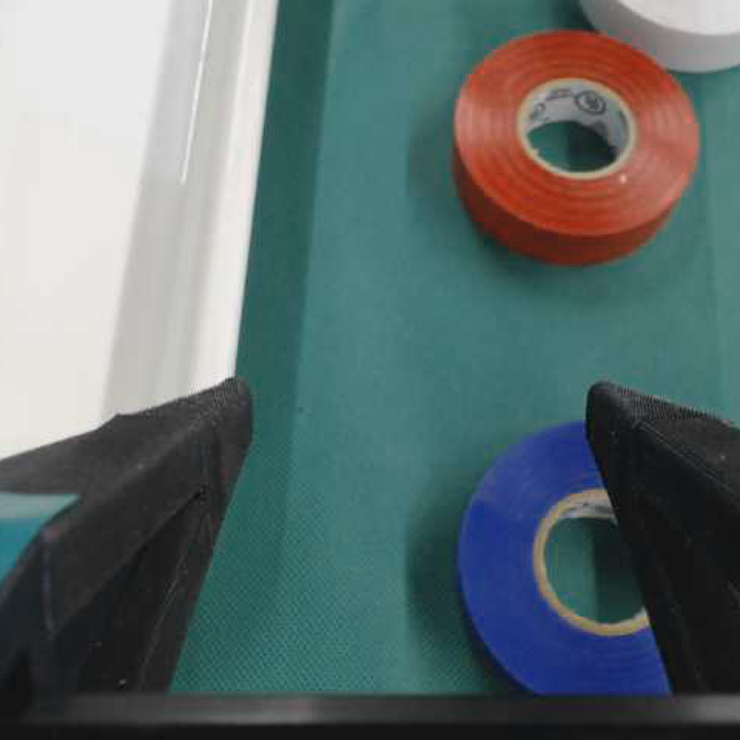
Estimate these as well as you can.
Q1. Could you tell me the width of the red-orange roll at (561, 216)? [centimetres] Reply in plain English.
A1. 7.2 cm

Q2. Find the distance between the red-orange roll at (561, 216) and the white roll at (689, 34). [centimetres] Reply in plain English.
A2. roughly 8.6 cm

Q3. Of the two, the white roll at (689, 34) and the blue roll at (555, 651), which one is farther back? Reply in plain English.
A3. My answer is the white roll.

